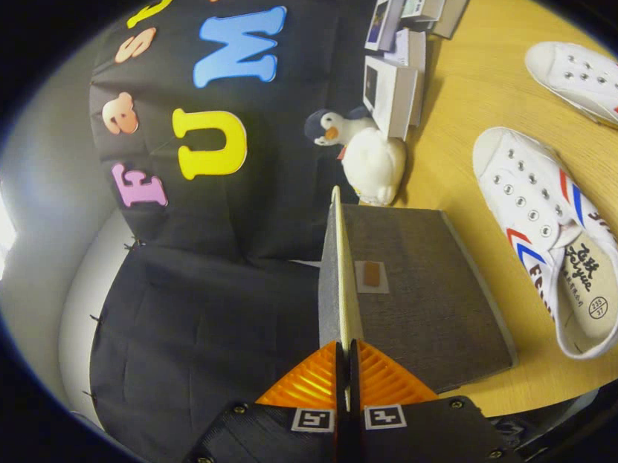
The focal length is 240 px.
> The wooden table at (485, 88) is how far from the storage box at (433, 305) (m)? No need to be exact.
0.30
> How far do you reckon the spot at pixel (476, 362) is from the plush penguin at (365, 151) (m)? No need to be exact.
0.44
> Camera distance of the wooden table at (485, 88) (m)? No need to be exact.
0.19
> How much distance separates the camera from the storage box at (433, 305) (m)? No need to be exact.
0.19
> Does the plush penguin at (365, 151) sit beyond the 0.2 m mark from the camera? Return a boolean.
true
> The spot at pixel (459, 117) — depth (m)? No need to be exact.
0.26
